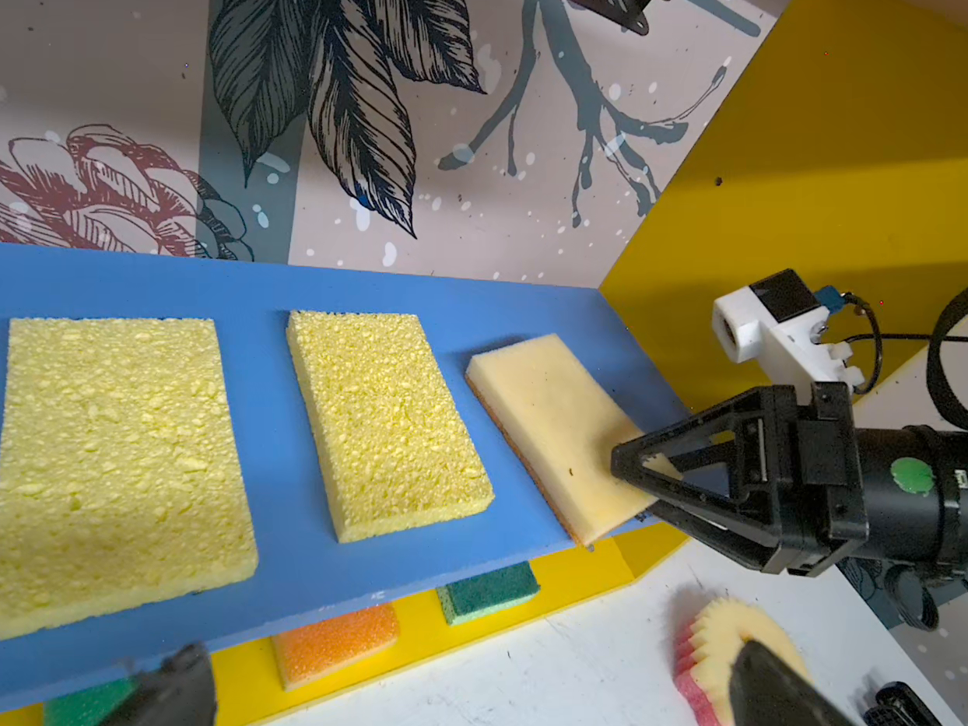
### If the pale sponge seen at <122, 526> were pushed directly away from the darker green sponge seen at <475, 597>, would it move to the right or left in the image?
Left.

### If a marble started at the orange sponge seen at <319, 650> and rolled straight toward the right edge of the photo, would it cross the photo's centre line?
Yes.

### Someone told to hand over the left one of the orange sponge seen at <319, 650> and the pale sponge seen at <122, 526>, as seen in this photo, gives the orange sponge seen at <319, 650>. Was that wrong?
Yes.

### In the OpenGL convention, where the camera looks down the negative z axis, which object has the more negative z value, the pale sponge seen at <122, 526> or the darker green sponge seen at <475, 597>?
The darker green sponge.

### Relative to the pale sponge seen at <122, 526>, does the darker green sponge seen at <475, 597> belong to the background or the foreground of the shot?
The background.

